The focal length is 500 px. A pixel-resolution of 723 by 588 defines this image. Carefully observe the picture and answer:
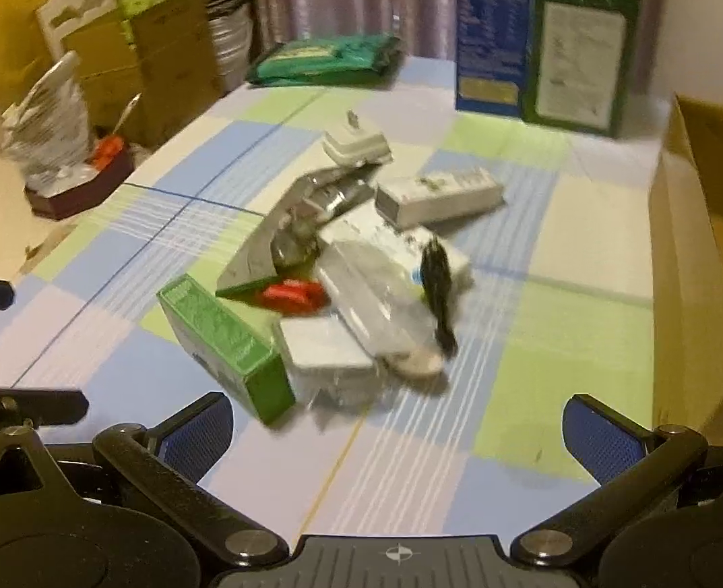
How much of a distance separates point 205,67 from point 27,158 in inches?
25.01

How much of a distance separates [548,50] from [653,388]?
40.8 centimetres

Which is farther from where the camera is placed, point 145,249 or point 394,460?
point 145,249

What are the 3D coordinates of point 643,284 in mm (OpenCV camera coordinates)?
(245, -7, 393)

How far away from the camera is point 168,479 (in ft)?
0.240

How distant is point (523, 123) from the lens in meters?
0.599

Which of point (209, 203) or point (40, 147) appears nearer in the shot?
point (209, 203)

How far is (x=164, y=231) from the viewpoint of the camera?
50.5cm

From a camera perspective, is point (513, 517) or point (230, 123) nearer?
point (513, 517)

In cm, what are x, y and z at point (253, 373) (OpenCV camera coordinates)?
(-6.6, 4.9, 30.2)

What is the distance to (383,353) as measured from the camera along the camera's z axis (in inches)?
13.38

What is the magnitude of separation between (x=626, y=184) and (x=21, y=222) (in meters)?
1.305

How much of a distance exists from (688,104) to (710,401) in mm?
321

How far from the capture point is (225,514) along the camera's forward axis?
0.215 ft

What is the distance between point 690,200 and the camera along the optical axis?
0.960ft

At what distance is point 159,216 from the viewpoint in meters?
0.523

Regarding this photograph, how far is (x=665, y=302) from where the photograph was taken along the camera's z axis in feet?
1.095

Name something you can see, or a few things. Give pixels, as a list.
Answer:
- black cord [440,284]
